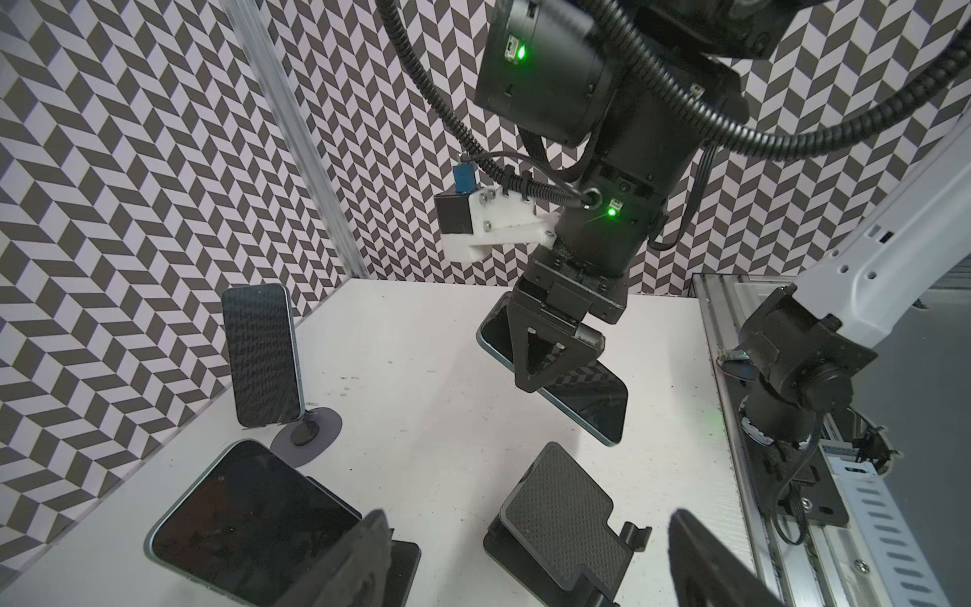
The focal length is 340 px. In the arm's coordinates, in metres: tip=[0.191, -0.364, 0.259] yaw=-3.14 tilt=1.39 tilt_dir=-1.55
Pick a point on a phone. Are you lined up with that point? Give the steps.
Phone: at (587, 400)
Where the gripper would land, going straight down: below the picture
Gap right in the picture ≈ 0.044 m
Gap up in the picture ≈ 0.151 m
Picture right, in the arm's axes = (cos(yaw), sin(yaw)) = (cos(-3.14), sin(-3.14)) = (-1.000, -0.002)
Picture up, in the arm's axes = (-sin(yaw), cos(yaw)) = (0.002, -1.000)
Move = gap right * picture right + gap up * picture up = 0.044 * (-1.000, -0.002) + 0.151 * (0.002, -1.000) = (-0.044, -0.151) m
Goal = tip + move = (0.191, -0.364) + (-0.044, -0.151) = (0.147, -0.515) m
Length of the move = sqrt((-0.044)^2 + (-0.151)^2) = 0.157 m
Lined up (within 0.02 m)? 0.157 >= 0.02, so no
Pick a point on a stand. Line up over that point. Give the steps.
Stand: at (567, 519)
Where the gripper would land, going straight down: below the picture
Gap right in the picture ≈ 0.016 m
Gap up in the picture ≈ 0.073 m
Picture right, in the arm's axes = (cos(yaw), sin(yaw)) = (cos(-3.14), sin(-3.14)) = (-1.000, -0.002)
Picture up, in the arm's axes = (-sin(yaw), cos(yaw)) = (0.002, -1.000)
Move = gap right * picture right + gap up * picture up = 0.016 * (-1.000, -0.002) + 0.073 * (0.002, -1.000) = (-0.016, -0.073) m
Goal = tip + move = (0.191, -0.364) + (-0.016, -0.073) = (0.175, -0.437) m
Length of the move = sqrt((-0.016)^2 + (-0.073)^2) = 0.075 m
Lined up before moving (within 0.02 m)? 0.075 >= 0.02, so no
